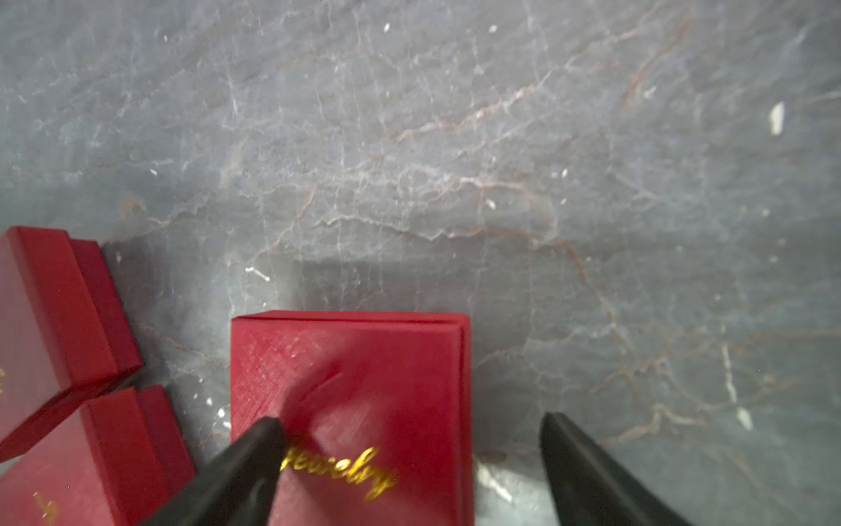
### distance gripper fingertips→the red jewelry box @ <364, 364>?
2.7 cm

